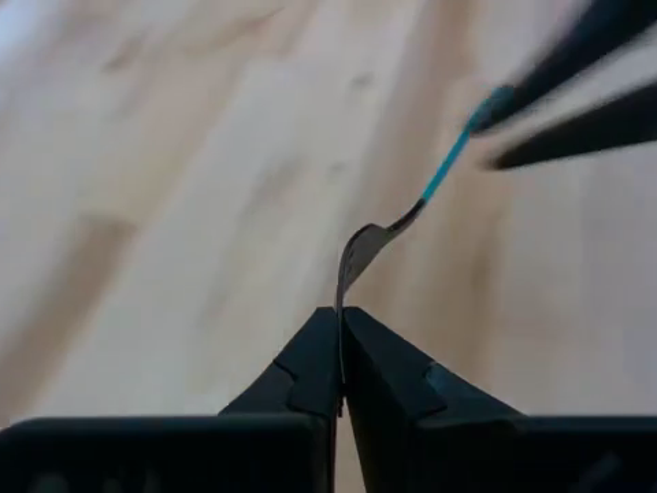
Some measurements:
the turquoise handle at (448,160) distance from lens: 10 in.
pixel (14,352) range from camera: 7 in.
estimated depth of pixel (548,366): 8 in.
